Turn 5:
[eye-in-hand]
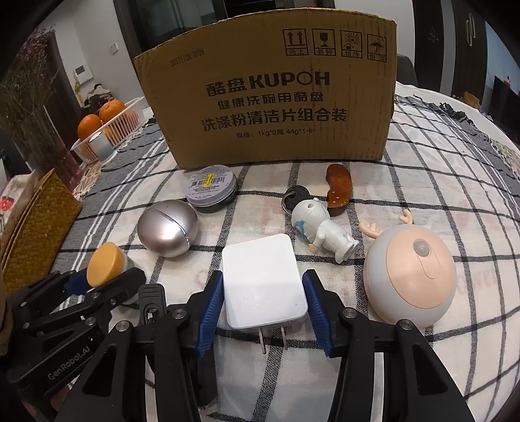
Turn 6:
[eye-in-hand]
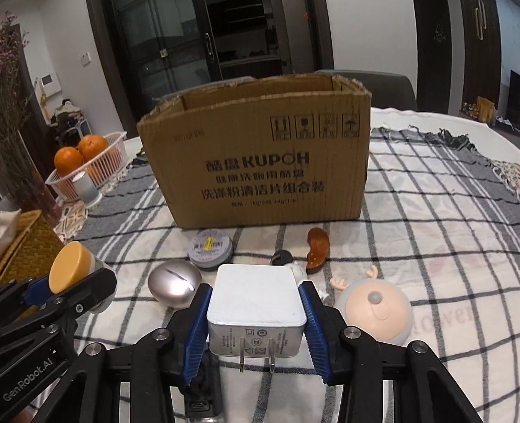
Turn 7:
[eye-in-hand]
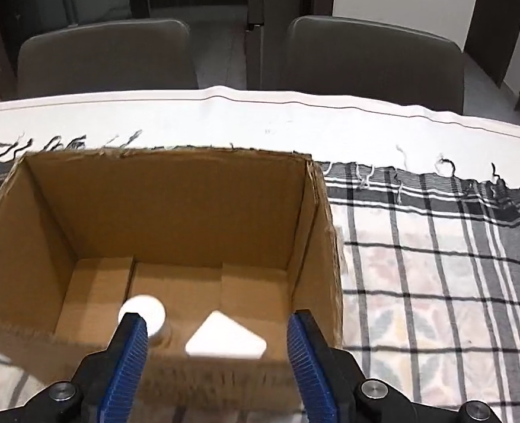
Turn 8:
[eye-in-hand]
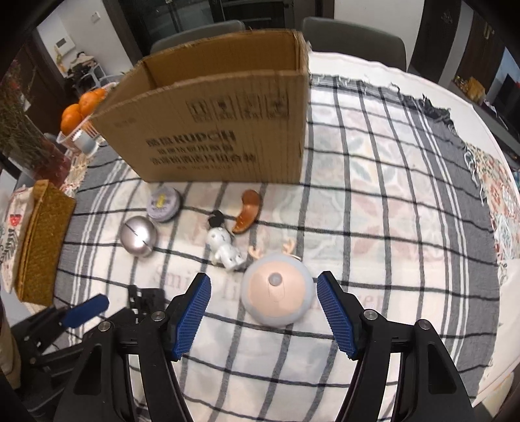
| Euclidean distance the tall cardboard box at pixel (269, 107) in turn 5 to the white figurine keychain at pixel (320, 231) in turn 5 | 0.110 m |
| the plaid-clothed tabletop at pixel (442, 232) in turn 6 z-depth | 0.230 m |
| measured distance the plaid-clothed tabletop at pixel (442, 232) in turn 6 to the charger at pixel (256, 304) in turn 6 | 0.266 m |
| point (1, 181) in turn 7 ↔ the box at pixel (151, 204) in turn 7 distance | 0.331 m |
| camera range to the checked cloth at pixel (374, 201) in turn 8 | 0.226 m |
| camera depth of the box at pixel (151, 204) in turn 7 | 0.288 m |
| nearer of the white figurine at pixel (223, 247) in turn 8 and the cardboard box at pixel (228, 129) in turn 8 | The cardboard box |
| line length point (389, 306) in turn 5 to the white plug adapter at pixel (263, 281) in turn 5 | 0.072 m |
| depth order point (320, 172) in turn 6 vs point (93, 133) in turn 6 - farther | Point (93, 133) in turn 6 |
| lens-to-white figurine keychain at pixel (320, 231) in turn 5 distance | 0.121 m |
